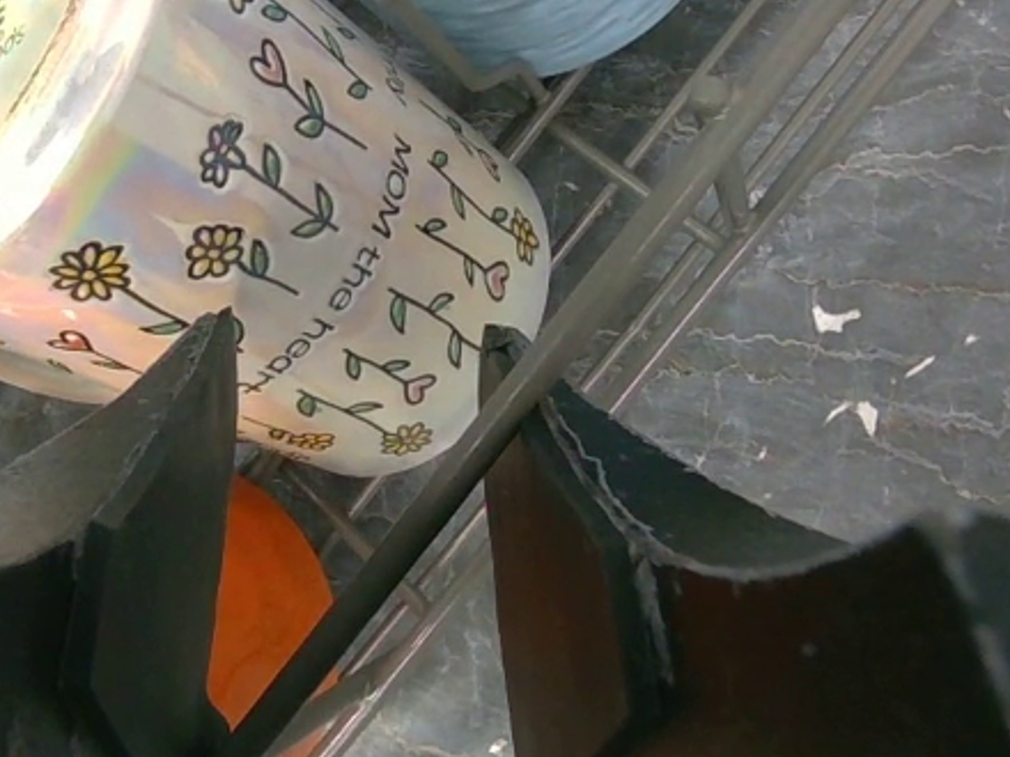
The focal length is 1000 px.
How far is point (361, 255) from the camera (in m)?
0.180
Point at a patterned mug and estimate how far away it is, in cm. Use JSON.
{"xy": [148, 150], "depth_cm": 14.7}
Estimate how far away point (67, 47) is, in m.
0.143
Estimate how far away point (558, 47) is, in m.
0.235
